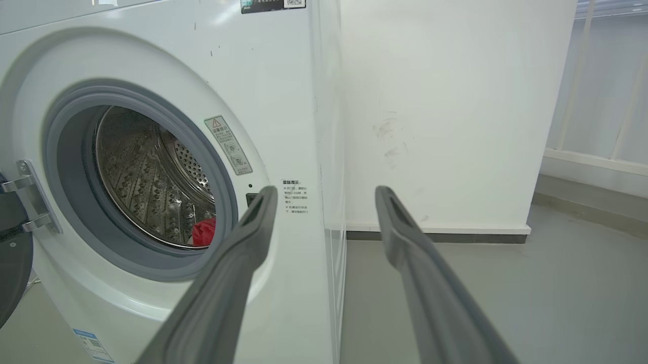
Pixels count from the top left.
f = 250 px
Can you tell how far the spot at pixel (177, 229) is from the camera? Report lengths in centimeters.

69.0 cm.

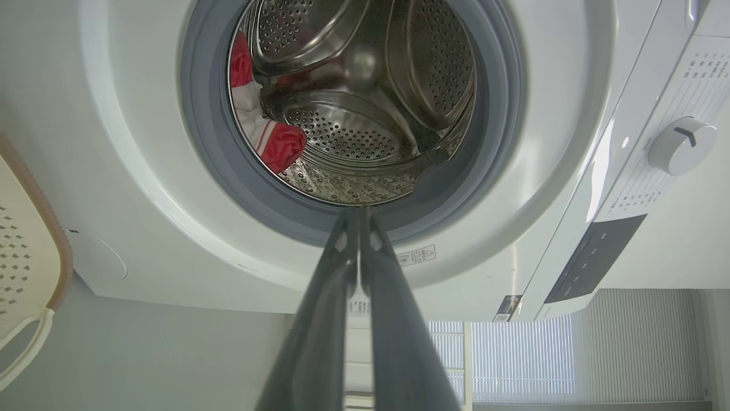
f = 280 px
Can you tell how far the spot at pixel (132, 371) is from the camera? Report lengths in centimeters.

58.0 cm.

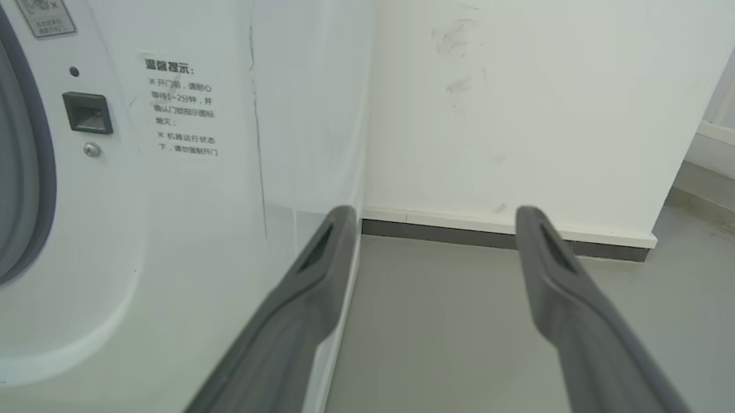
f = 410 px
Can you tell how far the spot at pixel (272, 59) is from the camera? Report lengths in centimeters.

23.1 cm.

